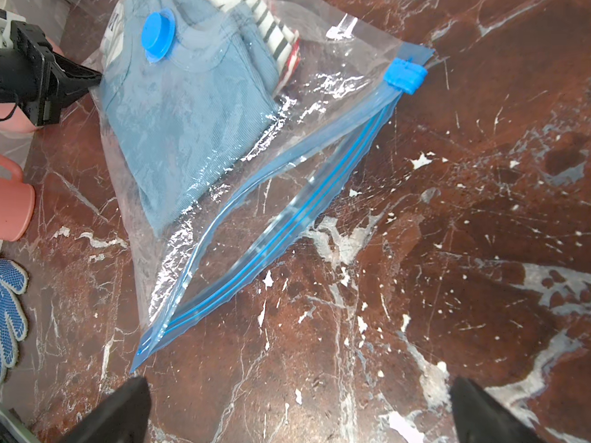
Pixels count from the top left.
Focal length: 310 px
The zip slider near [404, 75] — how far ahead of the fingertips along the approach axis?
0.156 metres
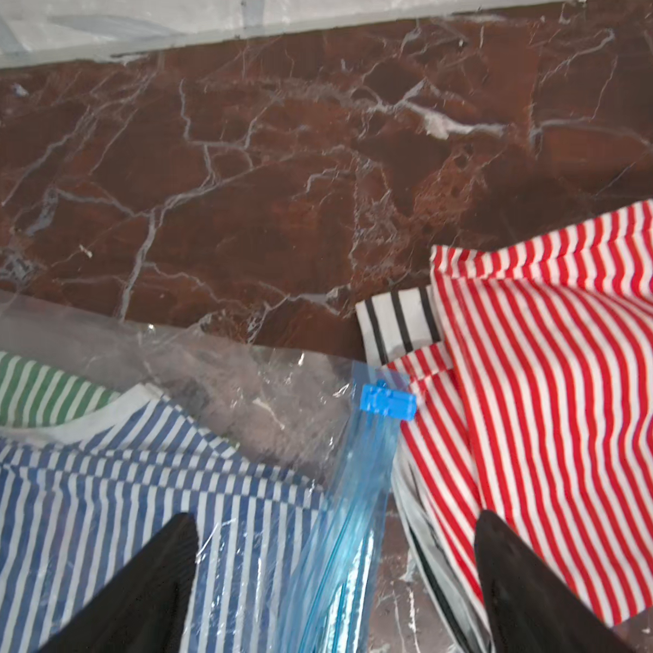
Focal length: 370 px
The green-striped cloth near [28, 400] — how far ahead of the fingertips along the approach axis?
0.124 metres
